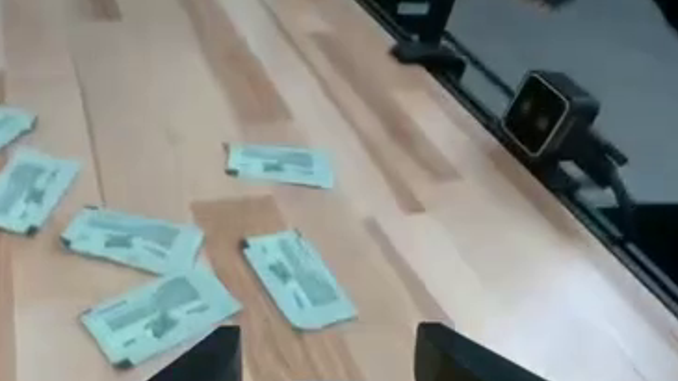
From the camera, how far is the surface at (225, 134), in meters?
around 0.374 meters

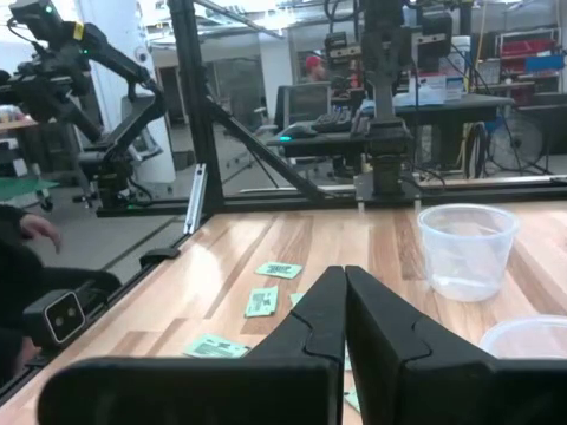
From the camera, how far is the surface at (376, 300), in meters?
around 0.081 meters

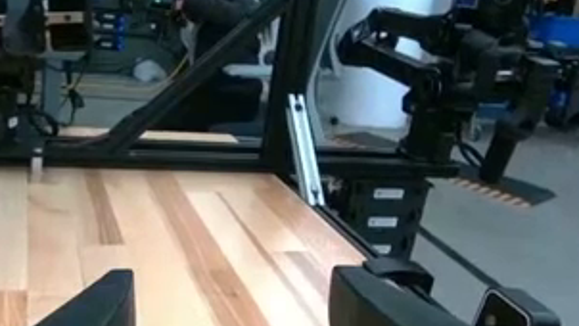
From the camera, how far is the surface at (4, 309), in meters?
around 0.418 meters

